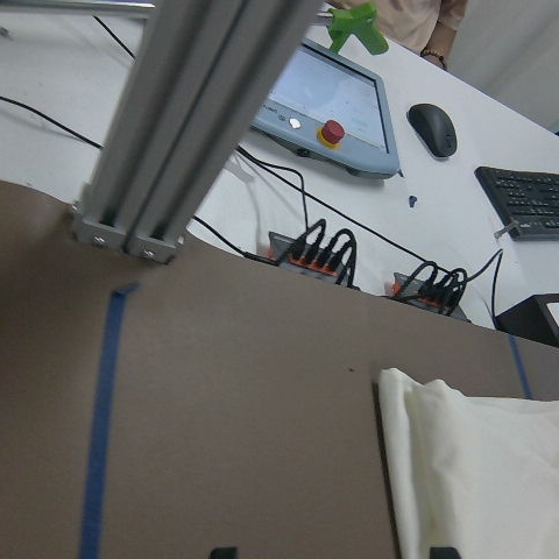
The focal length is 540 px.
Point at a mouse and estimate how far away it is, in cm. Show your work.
Location: (432, 129)
Opposite edges: (417, 103), (453, 154)
Span in pixels = sqrt((453 - 417)**2 + (154 - 103)**2) = 62 px
True span ~ 10.5 cm
Distance from the camera = focal length * true span / span in pixels = 540 * 10.5 / 62 = 91.5 cm
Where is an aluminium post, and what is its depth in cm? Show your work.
Location: (192, 129)
Opposite edges: (127, 80), (239, 141)
Span in pixels = sqrt((239 - 127)**2 + (141 - 80)**2) = 128 px
True span ~ 6.5 cm
Distance from the camera = focal length * true span / span in pixels = 540 * 6.5 / 128 = 27.4 cm
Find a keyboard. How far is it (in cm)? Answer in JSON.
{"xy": [552, 204], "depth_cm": 101.4}
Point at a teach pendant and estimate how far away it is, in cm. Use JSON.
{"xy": [331, 111], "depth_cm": 74.2}
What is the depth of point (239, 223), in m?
0.587
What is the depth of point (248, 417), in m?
0.361
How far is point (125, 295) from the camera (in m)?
0.357
